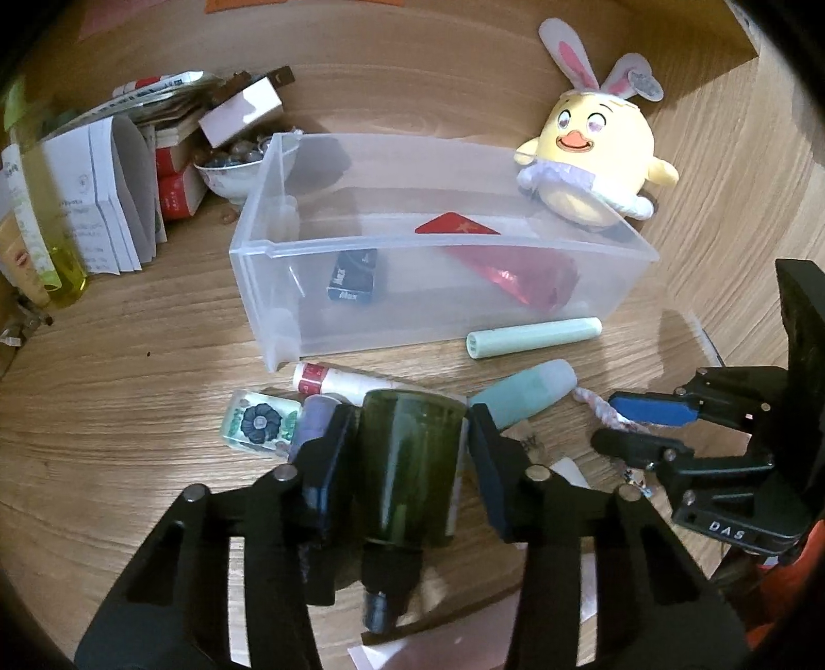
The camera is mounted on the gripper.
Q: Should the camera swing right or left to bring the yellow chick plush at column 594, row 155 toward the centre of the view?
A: Right
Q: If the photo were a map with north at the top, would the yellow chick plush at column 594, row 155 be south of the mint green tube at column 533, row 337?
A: No
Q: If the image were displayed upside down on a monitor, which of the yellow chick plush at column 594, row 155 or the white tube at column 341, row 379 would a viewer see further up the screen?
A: The white tube
